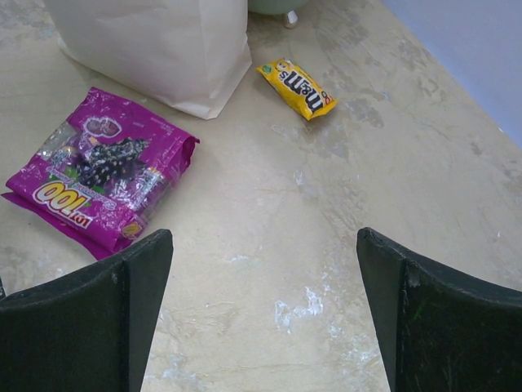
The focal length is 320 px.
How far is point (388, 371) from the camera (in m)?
0.113
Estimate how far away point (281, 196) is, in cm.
41.7
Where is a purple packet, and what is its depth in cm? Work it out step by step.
Position in the image: (96, 180)
Opposite edges: (58, 229), (144, 108)
Apparent span = sqrt((144 - 58)^2 + (229 - 108)^2) = 148 px
Actual span: about 16.1 cm
Distance = focal length * actual span / apparent span = 320 * 16.1 / 148 = 34.8 cm
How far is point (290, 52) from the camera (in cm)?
51.7
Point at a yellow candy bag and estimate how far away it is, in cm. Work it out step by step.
Position in the image: (294, 85)
Opposite edges: (269, 63), (324, 114)
Apparent span = sqrt((324 - 269)^2 + (114 - 63)^2) = 75 px
Actual span: about 11.0 cm
Distance = focal length * actual span / apparent span = 320 * 11.0 / 75 = 46.9 cm
